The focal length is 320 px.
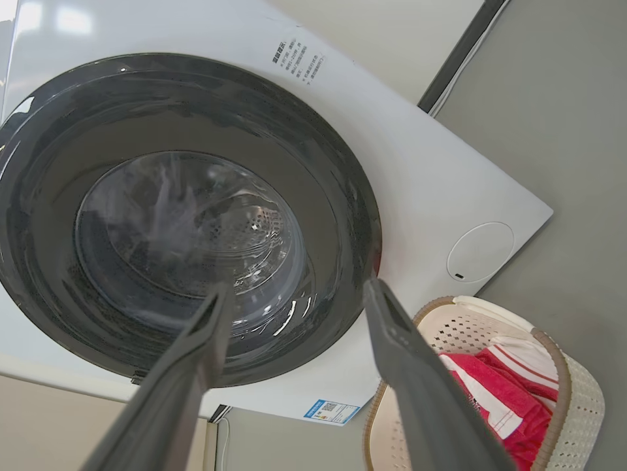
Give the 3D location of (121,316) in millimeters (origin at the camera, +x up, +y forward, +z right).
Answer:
(-120, 449, -283)

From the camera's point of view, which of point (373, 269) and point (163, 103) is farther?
point (373, 269)

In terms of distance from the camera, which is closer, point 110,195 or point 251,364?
point 110,195

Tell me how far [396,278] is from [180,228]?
32.6 centimetres

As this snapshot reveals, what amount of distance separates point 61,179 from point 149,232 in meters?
0.132

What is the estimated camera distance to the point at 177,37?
11.55 inches

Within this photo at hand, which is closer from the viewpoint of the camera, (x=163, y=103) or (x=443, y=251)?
(x=163, y=103)

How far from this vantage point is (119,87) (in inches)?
10.99

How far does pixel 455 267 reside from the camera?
0.493 metres

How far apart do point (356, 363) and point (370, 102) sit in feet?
1.460

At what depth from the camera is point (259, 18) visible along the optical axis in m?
0.302

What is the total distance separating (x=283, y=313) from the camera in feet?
1.645

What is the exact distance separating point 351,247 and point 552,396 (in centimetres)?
29.6

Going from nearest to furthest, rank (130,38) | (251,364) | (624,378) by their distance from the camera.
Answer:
(130,38) < (624,378) < (251,364)

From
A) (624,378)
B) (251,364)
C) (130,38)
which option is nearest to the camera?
(130,38)

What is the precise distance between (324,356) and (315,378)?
0.215ft

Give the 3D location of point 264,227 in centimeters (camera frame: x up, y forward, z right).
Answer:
(1.0, 46.3, -7.1)

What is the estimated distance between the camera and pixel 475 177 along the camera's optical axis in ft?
1.364

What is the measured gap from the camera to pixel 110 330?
1.450 ft

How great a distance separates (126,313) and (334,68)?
0.434 meters

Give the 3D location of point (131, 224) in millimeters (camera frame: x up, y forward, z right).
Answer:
(14, 418, -248)

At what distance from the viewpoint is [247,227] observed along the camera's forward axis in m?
0.462

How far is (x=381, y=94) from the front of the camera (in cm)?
34.8
